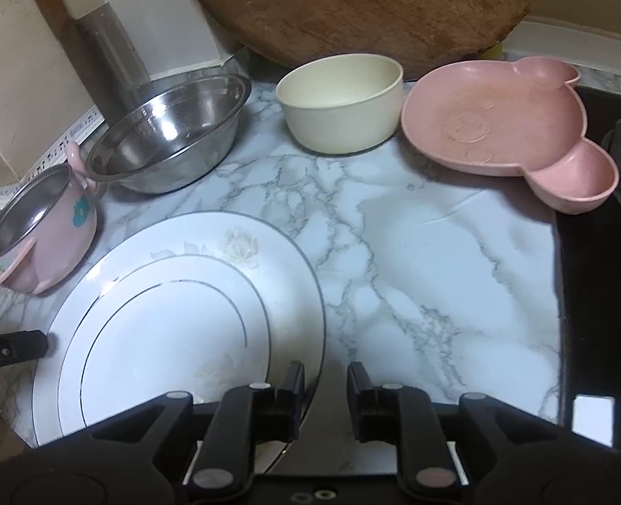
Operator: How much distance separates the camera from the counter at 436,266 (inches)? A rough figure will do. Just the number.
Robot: 9
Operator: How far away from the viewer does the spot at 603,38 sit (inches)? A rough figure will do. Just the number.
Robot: 13
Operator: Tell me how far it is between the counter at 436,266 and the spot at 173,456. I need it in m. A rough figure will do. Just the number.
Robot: 0.20
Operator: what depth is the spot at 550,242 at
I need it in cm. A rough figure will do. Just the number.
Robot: 22
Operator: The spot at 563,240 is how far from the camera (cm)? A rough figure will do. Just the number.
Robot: 21
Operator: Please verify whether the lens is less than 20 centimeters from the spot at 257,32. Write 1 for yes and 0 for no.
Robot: 0
